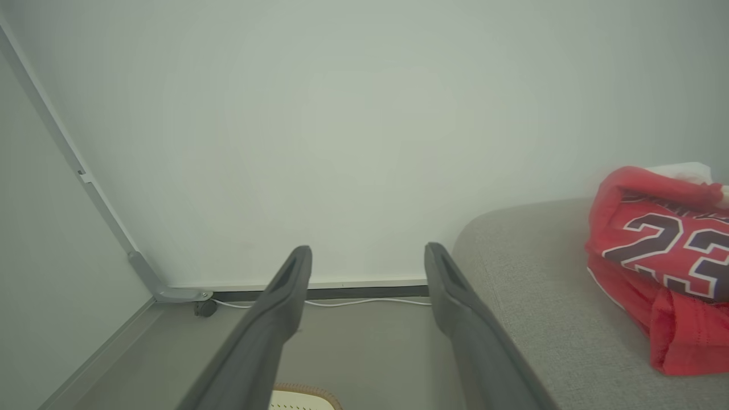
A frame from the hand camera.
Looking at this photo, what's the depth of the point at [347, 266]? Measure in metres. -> 0.859
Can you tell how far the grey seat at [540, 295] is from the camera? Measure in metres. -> 0.317
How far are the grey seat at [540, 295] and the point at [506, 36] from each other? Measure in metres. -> 0.475
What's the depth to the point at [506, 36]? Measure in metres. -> 0.504
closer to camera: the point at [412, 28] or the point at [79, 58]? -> point at [412, 28]
